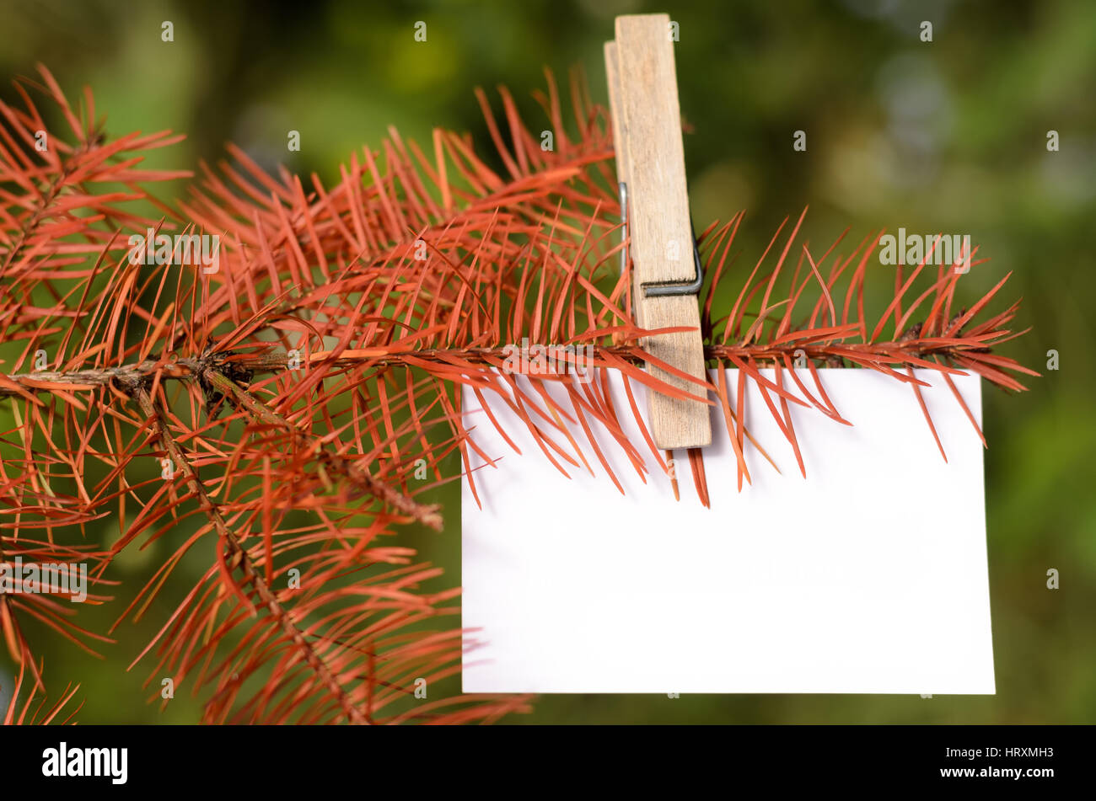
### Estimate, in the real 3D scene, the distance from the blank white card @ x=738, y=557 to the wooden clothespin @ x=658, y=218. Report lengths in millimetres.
59 millimetres.

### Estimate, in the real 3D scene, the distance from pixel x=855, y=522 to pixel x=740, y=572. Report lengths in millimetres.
22 millimetres.

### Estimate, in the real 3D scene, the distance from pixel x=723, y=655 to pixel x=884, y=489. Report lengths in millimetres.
40 millimetres.

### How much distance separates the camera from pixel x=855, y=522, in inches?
5.8 inches.

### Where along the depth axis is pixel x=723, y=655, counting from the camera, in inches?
5.8 inches.

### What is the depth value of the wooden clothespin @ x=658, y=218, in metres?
0.135 metres.

